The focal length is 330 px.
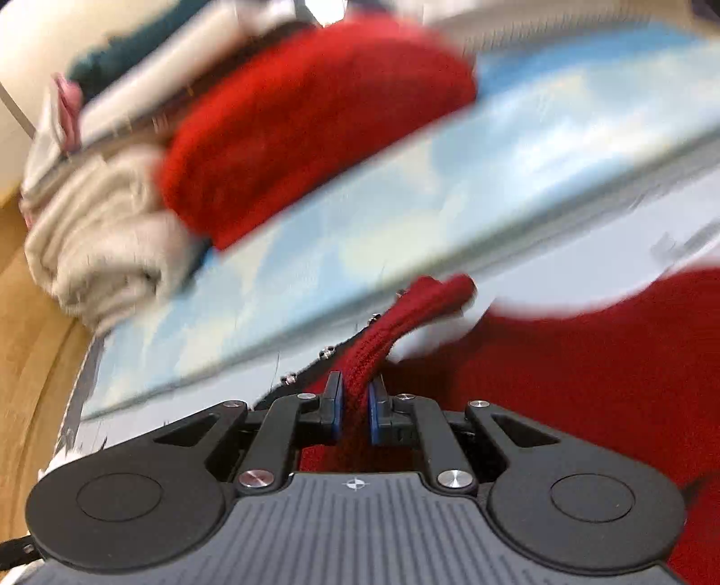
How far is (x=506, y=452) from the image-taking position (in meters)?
0.064

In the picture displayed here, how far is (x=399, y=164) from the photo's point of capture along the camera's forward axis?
49.3cm

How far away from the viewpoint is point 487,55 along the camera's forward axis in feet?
2.164

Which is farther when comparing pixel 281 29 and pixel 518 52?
pixel 518 52

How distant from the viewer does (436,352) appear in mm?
238

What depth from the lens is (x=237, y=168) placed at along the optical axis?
519mm

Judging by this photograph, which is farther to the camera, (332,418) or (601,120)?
(601,120)

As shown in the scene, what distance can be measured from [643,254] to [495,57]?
69.2 cm

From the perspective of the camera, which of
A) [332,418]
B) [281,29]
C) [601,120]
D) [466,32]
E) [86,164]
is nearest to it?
[332,418]

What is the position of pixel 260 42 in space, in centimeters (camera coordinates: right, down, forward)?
(-17.2, -45.9, 45.3)

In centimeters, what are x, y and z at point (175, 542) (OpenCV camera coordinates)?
(-2.8, 3.8, 3.7)

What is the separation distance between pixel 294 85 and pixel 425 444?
0.504 m

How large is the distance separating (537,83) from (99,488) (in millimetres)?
694

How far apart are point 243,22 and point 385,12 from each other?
27.7 cm

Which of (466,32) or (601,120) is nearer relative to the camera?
(601,120)

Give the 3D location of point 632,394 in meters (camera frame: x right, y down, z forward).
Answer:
(0.158, 0.054, 0.142)

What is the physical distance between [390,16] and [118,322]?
98.2cm

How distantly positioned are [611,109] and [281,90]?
1.613ft

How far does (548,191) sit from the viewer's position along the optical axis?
1.015 feet

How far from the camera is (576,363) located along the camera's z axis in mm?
174

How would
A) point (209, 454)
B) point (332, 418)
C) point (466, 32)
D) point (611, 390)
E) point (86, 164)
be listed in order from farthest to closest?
1. point (466, 32)
2. point (86, 164)
3. point (611, 390)
4. point (332, 418)
5. point (209, 454)

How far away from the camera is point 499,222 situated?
325 mm

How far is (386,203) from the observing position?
45.0cm
